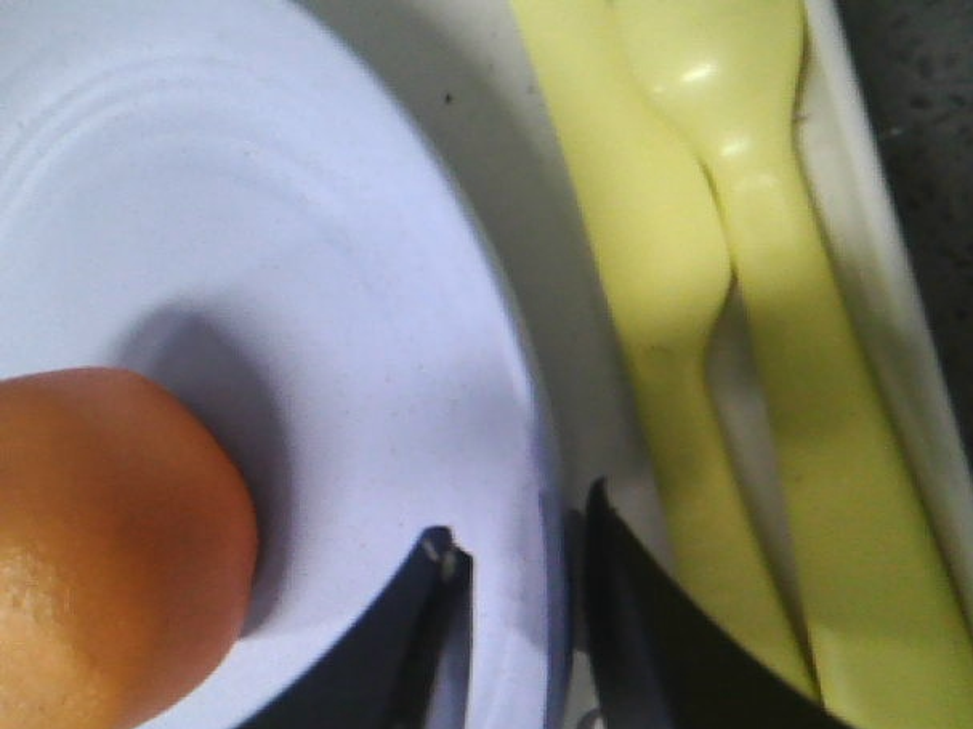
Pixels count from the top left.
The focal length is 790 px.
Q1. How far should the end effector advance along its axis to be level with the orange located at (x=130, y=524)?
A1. 0.6 inches along the approach axis.

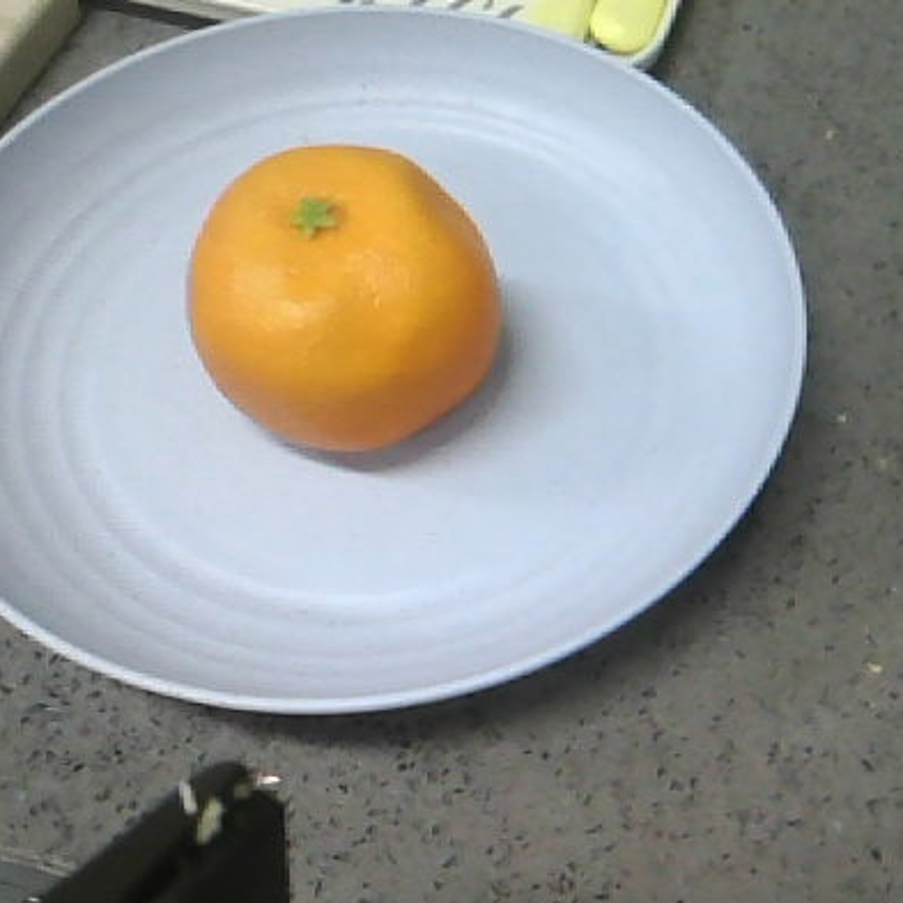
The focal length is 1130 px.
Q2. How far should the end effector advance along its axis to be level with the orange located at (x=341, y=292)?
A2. 6.1 inches along the approach axis.

